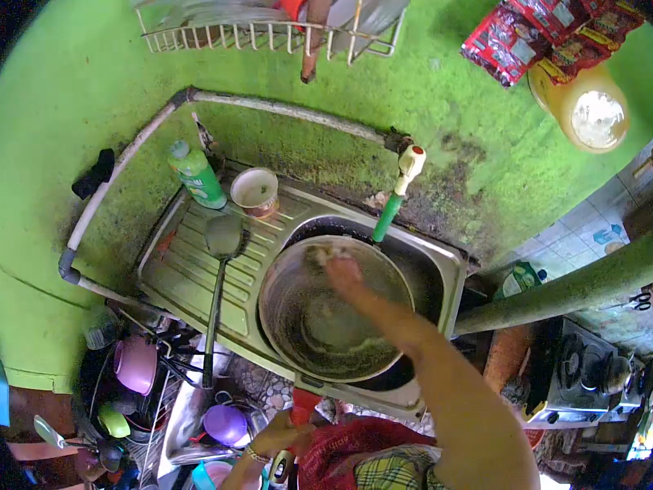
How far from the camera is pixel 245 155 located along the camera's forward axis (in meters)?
0.58

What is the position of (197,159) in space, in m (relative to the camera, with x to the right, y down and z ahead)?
(-0.244, -0.161, 0.409)

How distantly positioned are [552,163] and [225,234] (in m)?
0.65

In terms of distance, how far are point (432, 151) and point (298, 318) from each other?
44.1cm

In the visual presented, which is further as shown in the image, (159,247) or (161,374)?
(159,247)

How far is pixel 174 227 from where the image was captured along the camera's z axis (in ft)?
1.79

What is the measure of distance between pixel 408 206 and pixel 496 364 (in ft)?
2.04

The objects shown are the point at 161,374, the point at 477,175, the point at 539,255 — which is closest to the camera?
the point at 477,175

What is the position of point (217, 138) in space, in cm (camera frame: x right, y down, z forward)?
(-28.6, -27.6, 56.5)

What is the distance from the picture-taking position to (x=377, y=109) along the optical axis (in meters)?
0.33

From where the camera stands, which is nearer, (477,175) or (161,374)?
(477,175)

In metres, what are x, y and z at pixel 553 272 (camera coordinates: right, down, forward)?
(0.663, 0.075, 0.504)

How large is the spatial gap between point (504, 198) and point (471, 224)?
111mm

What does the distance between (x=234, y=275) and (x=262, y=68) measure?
0.41 m

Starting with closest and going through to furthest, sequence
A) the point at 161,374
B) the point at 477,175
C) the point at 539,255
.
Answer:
the point at 477,175 < the point at 161,374 < the point at 539,255

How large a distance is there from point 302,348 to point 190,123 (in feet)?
1.99

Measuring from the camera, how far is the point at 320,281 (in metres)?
0.62

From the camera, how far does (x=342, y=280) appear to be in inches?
21.61

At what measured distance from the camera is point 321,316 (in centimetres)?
58.1

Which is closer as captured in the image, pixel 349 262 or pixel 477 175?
pixel 477 175

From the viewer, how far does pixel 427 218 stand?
514 mm

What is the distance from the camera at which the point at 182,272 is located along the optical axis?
50.3 cm

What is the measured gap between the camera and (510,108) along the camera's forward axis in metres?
0.22
